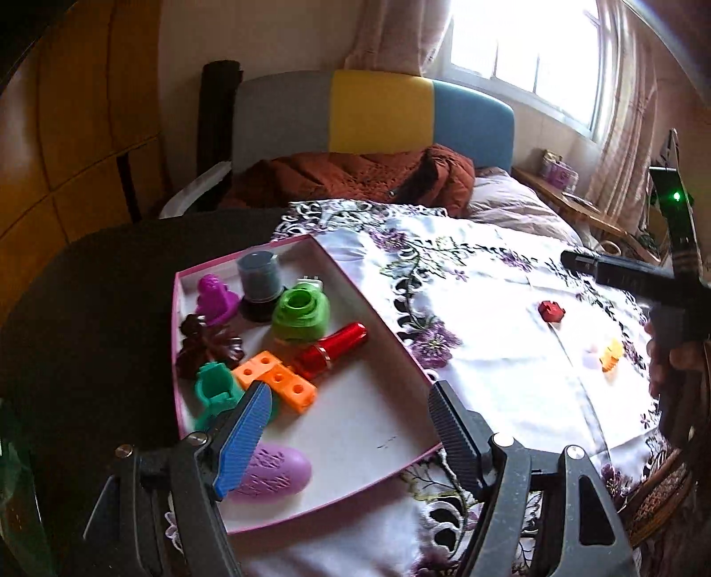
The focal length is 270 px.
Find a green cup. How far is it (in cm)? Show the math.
Location: (302, 313)
Edge pixels: (274, 309), (329, 312)
Apparent span = sqrt((329 - 274)^2 + (312 - 309)^2) = 55 px
Actual span: about 5.1 cm
Distance = focal length * actual span / apparent span = 270 * 5.1 / 55 = 25.0 cm
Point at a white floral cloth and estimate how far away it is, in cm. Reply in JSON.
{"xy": [489, 320], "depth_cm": 30.4}
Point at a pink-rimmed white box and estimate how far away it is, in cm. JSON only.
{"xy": [391, 337], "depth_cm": 23.7}
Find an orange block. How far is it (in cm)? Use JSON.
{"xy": [278, 382], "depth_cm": 20.7}
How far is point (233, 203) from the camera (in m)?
0.74
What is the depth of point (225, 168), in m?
0.84
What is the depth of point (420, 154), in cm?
74.2
